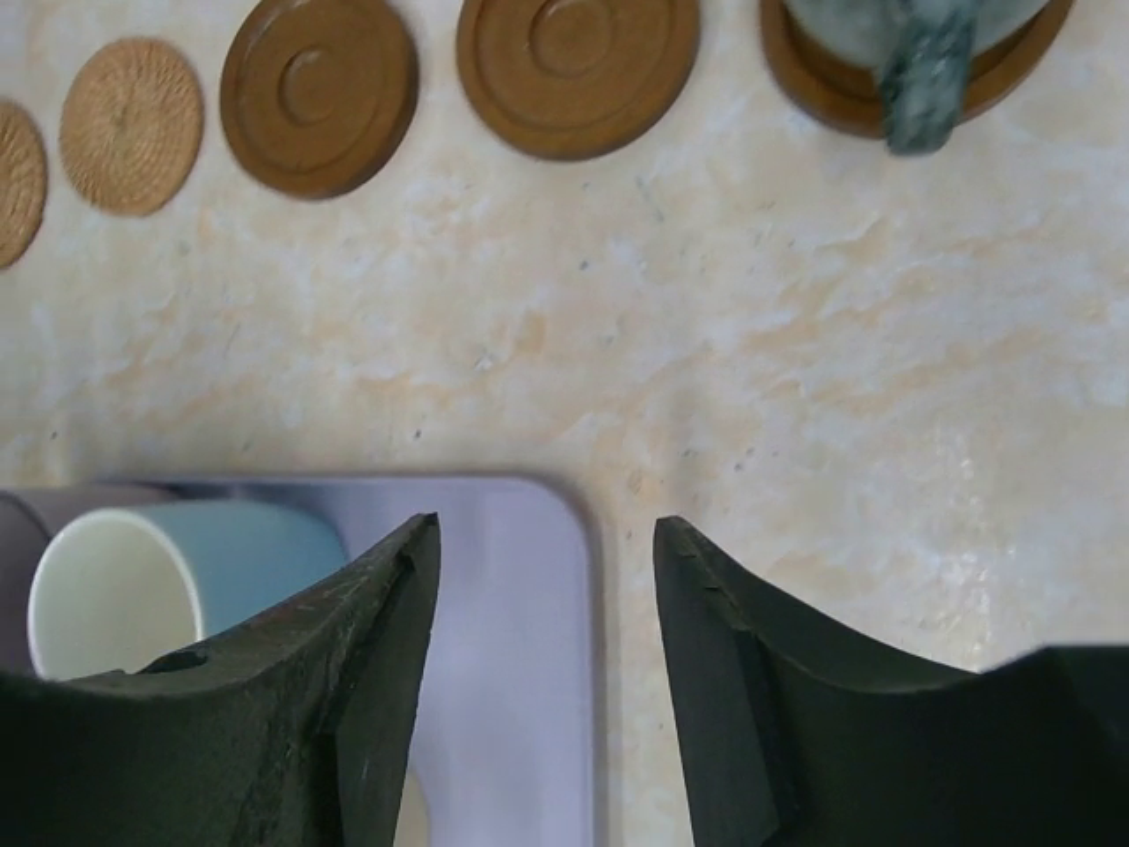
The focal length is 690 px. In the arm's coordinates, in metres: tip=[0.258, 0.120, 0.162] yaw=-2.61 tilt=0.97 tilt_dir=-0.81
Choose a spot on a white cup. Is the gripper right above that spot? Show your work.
White cup: pixel (147, 581)
Going straight down, the gripper lands at: (663, 499)
Error right in the picture ≈ -0.205 m
Error up in the picture ≈ -0.036 m
Picture right, in the arm's axes = (cos(yaw), sin(yaw)) = (cos(-2.61), sin(-2.61)) = (-0.862, -0.507)
Picture up, in the arm's axes = (-sin(yaw), cos(yaw)) = (0.507, -0.862)
Move = error right × picture right + error up × picture up = -0.205 × (-0.862, -0.507) + (-0.036) × (0.507, -0.862) = (0.158, 0.135) m
New position = tip + move = (0.258, 0.120) + (0.158, 0.135) = (0.416, 0.255) m
Distance to move = √(0.158² + 0.135²) = 0.208 m
Lined up (within 0.02 m)? 0.208 ≥ 0.02, so no
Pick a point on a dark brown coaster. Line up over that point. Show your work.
Dark brown coaster: pixel (570, 78)
Going straight down, the gripper lands at: (663, 499)
Error right in the picture ≈ -0.036 m
Error up in the picture ≈ 0.181 m
Picture right, in the arm's axes = (cos(yaw), sin(yaw)) = (cos(-2.61), sin(-2.61)) = (-0.862, -0.507)
Picture up, in the arm's axes = (-sin(yaw), cos(yaw)) = (0.507, -0.862)
Move = error right × picture right + error up × picture up = -0.036 × (-0.862, -0.507) + 0.181 × (0.507, -0.862) = (0.123, -0.138) m
New position = tip + move = (0.258, 0.120) + (0.123, -0.138) = (0.381, -0.018) m
Distance to move = √(0.123² + (-0.138)²) = 0.185 m
Lined up already (within 0.02 m)? 0.185 ≥ 0.02, so no
